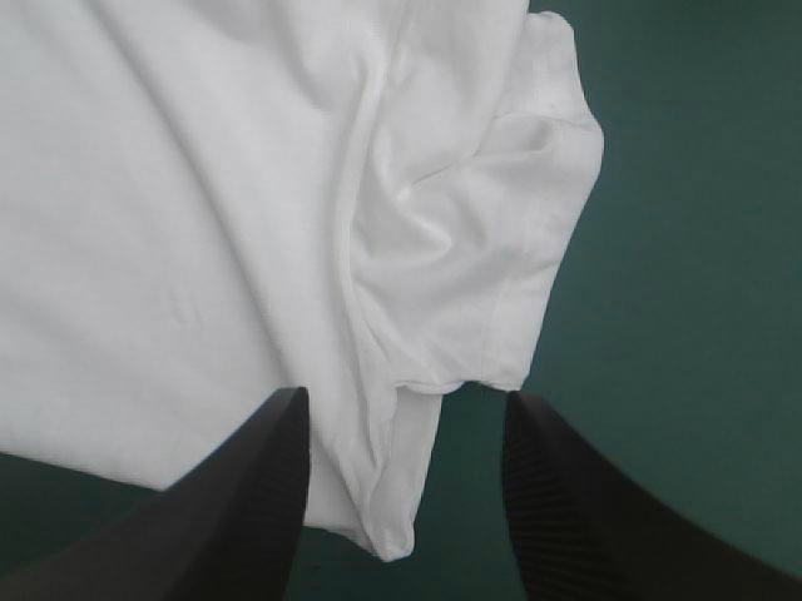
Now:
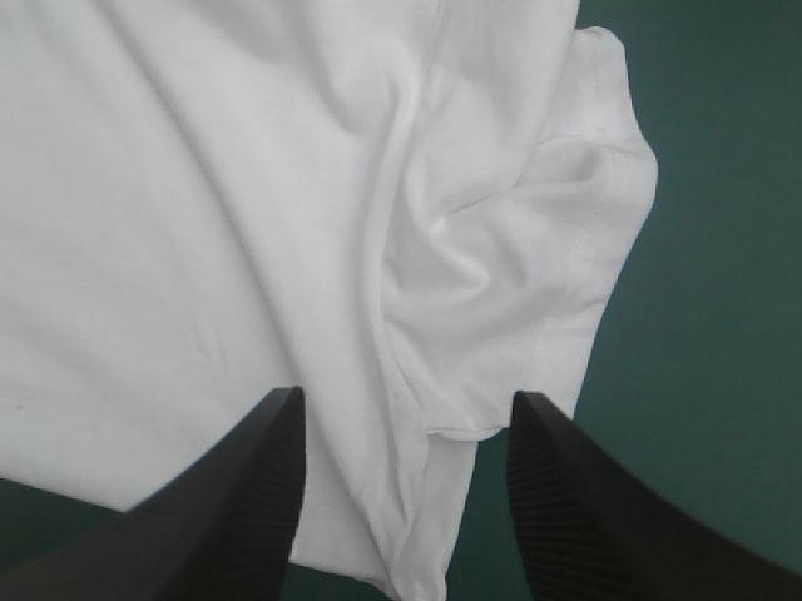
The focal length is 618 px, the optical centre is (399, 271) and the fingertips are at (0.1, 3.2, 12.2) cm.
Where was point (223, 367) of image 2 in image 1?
[199, 332]
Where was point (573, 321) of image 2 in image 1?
[529, 282]
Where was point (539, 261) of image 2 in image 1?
[497, 225]
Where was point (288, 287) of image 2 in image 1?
[262, 254]
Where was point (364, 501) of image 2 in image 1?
[336, 451]
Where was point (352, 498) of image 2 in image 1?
[325, 449]
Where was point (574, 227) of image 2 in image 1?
[529, 194]
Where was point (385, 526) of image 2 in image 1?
[356, 474]
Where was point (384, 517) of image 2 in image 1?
[354, 465]
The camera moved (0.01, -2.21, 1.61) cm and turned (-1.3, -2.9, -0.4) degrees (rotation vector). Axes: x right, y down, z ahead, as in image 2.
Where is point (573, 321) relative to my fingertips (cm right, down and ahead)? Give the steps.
Match in image 1: (529, 282)
Lens distortion: small
Without the rotation = (529, 282) rotated by (1.3, 2.9, 0.4) degrees = (562, 269)
Disparity in y = 269 − 321 = -52 px
Pixels from centre = 269 − 271 = -2 px
Depth = (focal length × move down − pixels from centre × move ahead) ÷ disparity = (618 × (-2.21) − (-2) × 1.61) ÷ (-52) = (-1365.78 − (-3.22)) ÷ (-52) = -1362.56 ÷ (-52) = 26.2 cm
Right of the camera = (x − centre x) × depth ÷ focal length = (573 − 399) × 26.2 ÷ 618 = 7.4 cm
Down from the camera = (y − centre y) × depth ÷ focal length = (321 − 271) × 26.2 ÷ 618 = 2.1 cm
Offset = (right, down, depth) − fingertips = (7.4, 2.1, 26.2) − (0.1, 3.2, 12.2) = (7.3, -1.1, 14.0) cm
Would the fingertips close on that exact spot? no
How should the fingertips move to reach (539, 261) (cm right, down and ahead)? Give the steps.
Match in image 1: (497, 225)
Lens distortion: small
Without the rotation = (497, 225) rotated by (1.3, 2.9, 0.4) degrees = (530, 211)
Disparity in y = 211 − 261 = -50 px
Pixels from centre = 211 − 271 = -60 px
Depth = (focal length × move down − pixels from centre × move ahead) ÷ disparity = (618 × (-2.21) − (-60) × 1.61) ÷ (-50) = (-1365.78 − (-96.6)) ÷ (-50) = -1269.18 ÷ (-50) = 25.4 cm
Right of the camera = (x − centre x) × depth ÷ focal length = (539 − 399) × 25.4 ÷ 618 = 5.8 cm
Down from the camera = (y − centre y) × depth ÷ focal length = (261 − 271) × 25.4 ÷ 618 = -0.4 cm
Offset = (right, down, depth) − fingertips = (5.8, -0.4, 25.4) − (0.1, 3.2, 12.2) = (5.7, -3.6, 13.2) cm
Would the fingertips close on that exact spot? no
